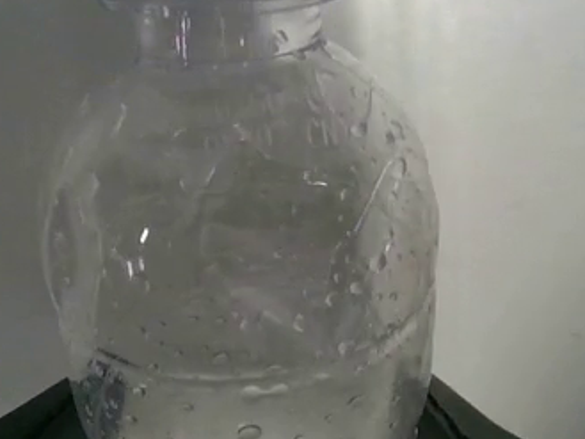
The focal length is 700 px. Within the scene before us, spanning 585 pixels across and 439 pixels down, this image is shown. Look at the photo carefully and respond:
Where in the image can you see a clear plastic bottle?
[242, 308]

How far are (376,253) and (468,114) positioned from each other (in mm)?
48

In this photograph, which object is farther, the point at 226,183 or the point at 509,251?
the point at 509,251

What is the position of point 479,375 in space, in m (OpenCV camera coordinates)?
(0.046, 0.038, 0.168)

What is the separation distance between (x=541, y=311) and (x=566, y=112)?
0.048 metres

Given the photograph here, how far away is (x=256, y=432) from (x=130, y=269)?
0.100ft

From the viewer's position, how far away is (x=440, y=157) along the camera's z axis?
0.457ft

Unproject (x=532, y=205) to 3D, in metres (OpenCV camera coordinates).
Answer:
(0.050, -0.003, 0.148)

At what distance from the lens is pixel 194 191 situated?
0.096 metres

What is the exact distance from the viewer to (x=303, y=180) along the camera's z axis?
98 millimetres

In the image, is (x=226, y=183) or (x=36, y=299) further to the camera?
(x=36, y=299)

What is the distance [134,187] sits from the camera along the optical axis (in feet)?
0.322

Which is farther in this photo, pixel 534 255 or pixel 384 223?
pixel 534 255

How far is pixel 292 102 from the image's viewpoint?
10.2 centimetres

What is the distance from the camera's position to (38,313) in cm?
14.7

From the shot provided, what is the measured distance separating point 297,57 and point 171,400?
53 millimetres

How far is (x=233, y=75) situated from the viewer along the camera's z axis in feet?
0.334

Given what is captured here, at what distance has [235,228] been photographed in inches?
3.75
